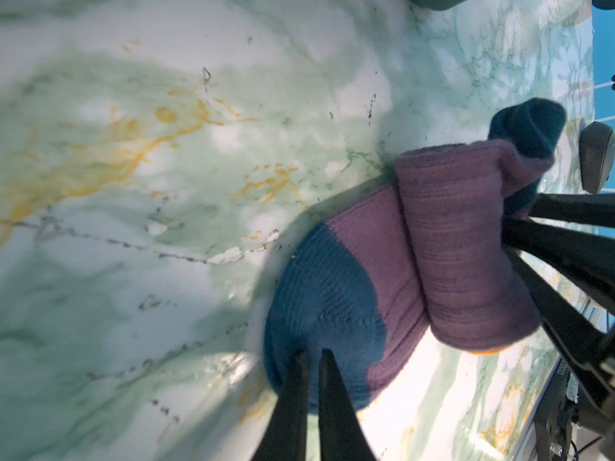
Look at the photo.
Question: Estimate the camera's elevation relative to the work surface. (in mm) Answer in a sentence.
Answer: The camera is at 87 mm.

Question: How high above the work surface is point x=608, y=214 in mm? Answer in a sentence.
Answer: Its height is 70 mm.

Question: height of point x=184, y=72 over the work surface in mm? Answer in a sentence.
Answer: It's 0 mm up.

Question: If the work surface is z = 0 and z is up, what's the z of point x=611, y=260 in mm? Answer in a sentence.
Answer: It's 74 mm up.

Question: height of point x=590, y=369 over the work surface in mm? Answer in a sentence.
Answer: It's 67 mm up.

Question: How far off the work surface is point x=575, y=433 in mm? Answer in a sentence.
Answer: It's 18 mm up.

